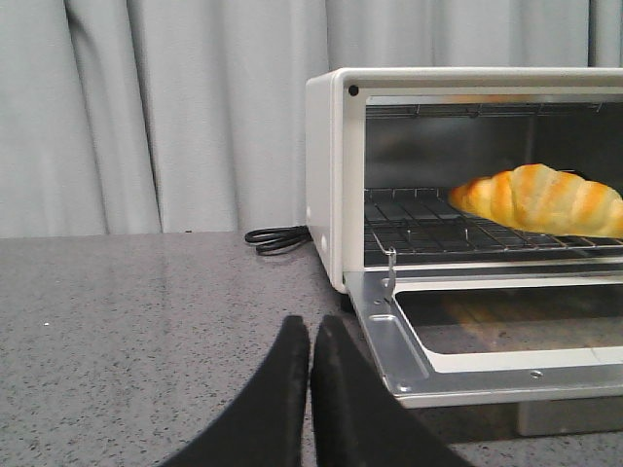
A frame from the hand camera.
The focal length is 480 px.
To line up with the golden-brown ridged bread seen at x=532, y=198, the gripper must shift right.
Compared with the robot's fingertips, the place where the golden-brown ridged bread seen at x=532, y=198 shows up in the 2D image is higher.
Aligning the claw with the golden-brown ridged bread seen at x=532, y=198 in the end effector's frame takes 0.174 metres to the right and 0.047 metres down.
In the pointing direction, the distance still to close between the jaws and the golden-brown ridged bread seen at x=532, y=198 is 0.252 metres.
